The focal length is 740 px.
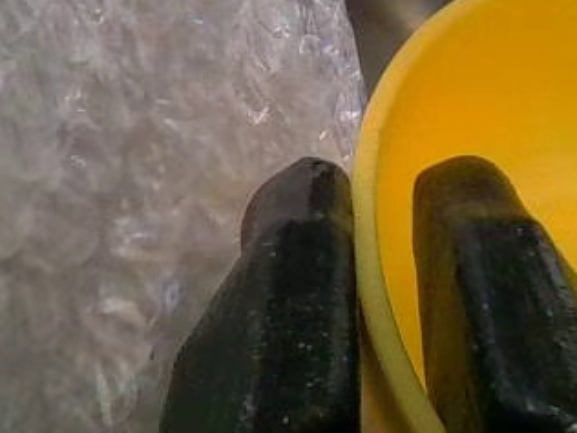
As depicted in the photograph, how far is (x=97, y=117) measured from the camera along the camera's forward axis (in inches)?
4.16

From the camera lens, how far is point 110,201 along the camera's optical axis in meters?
0.101

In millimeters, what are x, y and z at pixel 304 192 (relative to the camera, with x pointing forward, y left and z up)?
(86, -2, 3)

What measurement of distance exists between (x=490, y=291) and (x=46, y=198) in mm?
57

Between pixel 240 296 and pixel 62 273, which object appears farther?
pixel 62 273

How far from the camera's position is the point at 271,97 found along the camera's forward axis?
0.436 feet

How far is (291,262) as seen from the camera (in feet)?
0.240

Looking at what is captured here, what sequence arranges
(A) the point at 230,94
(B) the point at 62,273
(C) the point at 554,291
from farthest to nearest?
(A) the point at 230,94, (B) the point at 62,273, (C) the point at 554,291

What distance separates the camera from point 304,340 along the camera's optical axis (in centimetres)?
6.6

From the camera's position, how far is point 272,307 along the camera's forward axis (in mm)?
68

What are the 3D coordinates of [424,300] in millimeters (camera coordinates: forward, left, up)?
(85, -16, -10)

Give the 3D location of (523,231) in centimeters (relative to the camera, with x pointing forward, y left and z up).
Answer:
(7.4, -2.4, -0.2)

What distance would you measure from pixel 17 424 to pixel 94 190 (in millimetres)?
31

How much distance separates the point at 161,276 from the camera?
10.2 cm

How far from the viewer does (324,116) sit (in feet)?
0.448

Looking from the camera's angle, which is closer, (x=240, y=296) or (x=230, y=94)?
(x=240, y=296)

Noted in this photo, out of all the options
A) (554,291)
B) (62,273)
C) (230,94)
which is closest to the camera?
(554,291)

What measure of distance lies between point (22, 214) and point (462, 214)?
5.3 cm

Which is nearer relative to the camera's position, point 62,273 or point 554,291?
point 554,291

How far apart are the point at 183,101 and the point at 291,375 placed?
6.7cm

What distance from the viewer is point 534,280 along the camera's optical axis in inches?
2.70

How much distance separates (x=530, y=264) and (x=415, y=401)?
0.018 meters

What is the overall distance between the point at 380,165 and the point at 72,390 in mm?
49
